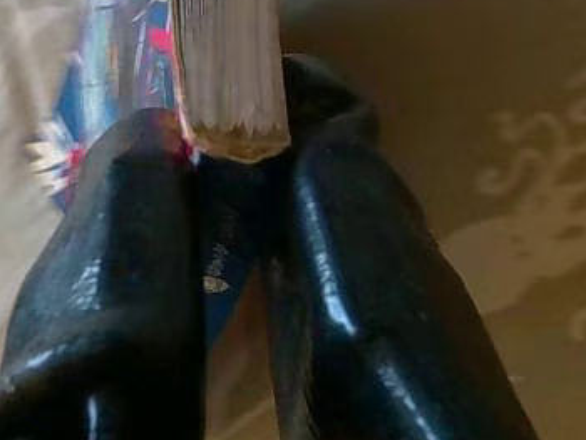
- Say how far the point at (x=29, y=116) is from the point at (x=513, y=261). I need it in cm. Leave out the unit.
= 21.8
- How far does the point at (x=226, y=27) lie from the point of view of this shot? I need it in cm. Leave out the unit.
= 7.0
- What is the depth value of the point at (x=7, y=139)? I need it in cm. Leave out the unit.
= 30.0
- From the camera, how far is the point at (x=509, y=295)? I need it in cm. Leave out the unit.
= 16.7
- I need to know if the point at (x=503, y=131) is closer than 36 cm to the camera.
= Yep.
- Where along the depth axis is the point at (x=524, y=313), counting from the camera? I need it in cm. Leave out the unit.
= 16.7
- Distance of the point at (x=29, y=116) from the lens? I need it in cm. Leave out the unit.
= 28.8
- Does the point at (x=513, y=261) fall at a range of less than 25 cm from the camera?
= Yep.
